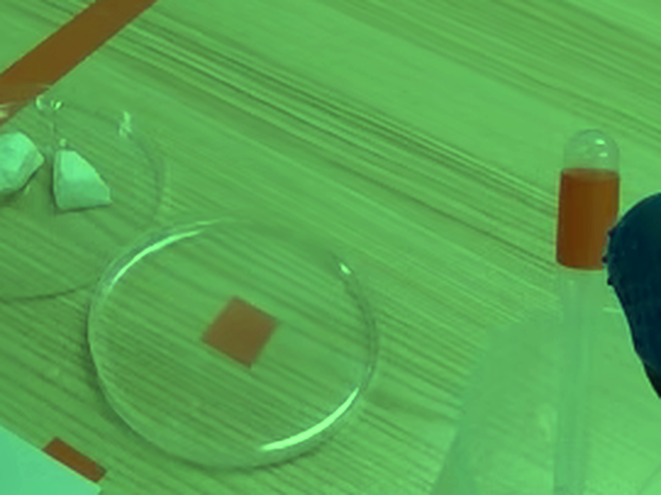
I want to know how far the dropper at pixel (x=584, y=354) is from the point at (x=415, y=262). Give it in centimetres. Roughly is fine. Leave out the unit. 14
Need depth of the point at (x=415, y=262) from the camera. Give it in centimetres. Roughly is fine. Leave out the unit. 34
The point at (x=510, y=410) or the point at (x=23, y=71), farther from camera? point at (x=23, y=71)
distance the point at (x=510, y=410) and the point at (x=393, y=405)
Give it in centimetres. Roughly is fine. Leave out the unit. 9
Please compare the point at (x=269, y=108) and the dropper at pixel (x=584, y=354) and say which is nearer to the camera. dropper at pixel (x=584, y=354)
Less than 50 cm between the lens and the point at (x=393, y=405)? Yes
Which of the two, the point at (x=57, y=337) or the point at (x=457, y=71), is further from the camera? point at (x=457, y=71)
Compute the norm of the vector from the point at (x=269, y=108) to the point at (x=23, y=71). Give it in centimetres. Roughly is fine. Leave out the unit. 10
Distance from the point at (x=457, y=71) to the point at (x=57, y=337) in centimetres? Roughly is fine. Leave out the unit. 21
